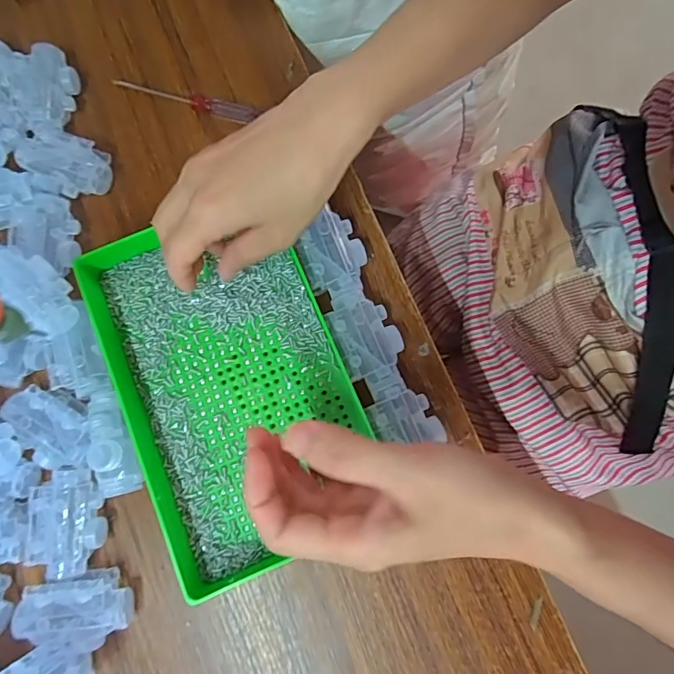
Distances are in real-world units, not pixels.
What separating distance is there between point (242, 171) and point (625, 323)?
306 millimetres

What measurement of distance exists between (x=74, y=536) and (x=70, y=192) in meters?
0.254

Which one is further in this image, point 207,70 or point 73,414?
point 207,70

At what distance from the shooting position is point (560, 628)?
1.046 ft

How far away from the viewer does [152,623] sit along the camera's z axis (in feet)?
1.096

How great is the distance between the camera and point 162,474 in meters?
0.335

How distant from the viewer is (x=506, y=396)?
449 mm

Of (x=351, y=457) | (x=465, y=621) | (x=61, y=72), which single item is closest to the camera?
(x=351, y=457)

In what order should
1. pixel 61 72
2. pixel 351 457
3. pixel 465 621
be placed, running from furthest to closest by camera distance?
pixel 61 72, pixel 465 621, pixel 351 457

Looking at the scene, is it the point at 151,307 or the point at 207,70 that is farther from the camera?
the point at 207,70

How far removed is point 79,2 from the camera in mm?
423

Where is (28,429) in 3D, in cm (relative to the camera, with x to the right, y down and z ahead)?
(-21.2, 6.3, 33.3)

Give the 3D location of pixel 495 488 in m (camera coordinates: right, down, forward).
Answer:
(0.068, 0.065, 0.209)

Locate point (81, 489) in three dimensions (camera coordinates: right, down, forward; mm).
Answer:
(-175, 104, 331)

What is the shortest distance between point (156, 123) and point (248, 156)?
18.8 centimetres

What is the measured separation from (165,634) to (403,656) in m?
0.162

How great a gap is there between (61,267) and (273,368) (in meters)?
0.179

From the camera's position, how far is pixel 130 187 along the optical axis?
391 mm

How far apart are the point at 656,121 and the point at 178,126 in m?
0.366

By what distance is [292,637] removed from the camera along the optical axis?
328 millimetres

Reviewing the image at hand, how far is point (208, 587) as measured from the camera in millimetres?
307

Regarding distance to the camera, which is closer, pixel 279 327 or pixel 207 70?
pixel 279 327

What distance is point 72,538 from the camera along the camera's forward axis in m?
0.323
